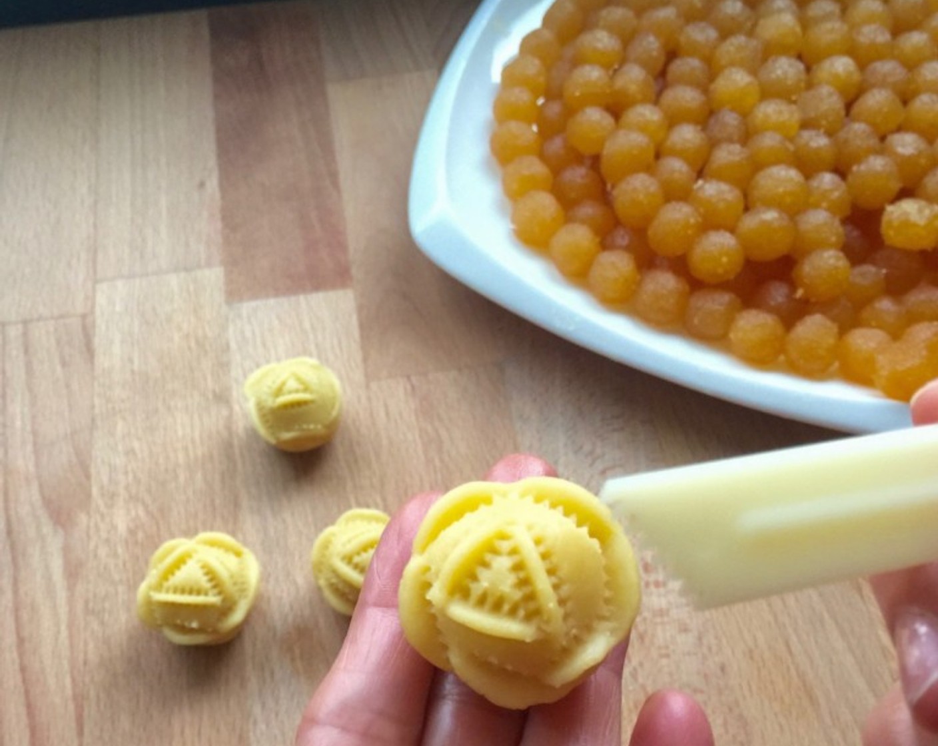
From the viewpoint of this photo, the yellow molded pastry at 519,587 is 245 millimetres away.
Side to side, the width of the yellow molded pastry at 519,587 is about 40 millimetres.
